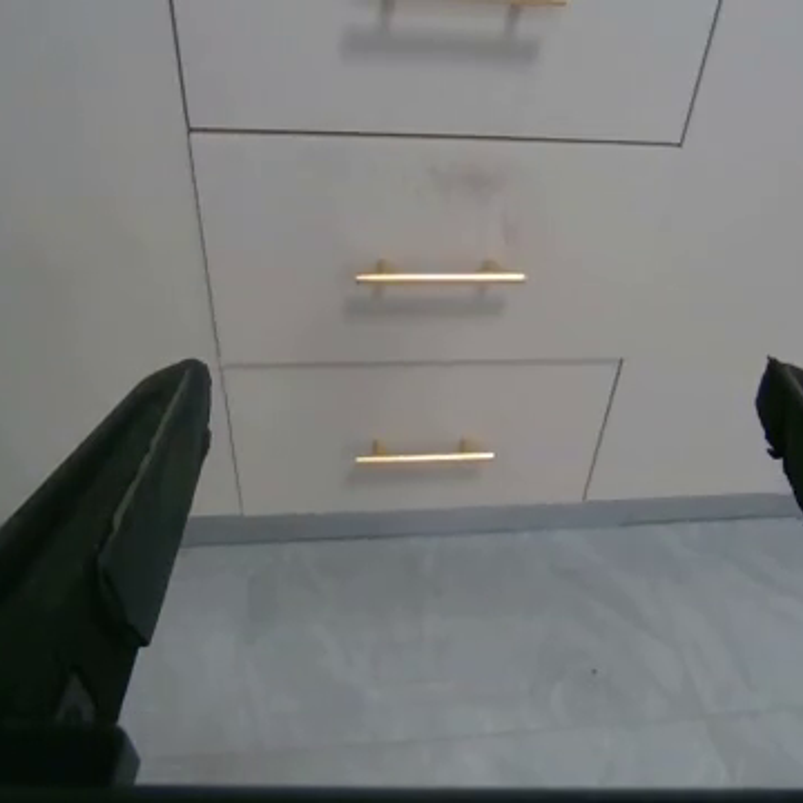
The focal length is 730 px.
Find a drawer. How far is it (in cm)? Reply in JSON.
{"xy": [313, 413], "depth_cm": 72.2}
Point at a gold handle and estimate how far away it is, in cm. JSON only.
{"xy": [471, 456], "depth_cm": 75.5}
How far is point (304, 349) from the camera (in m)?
0.671
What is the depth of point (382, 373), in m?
0.697
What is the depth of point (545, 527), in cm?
94.2
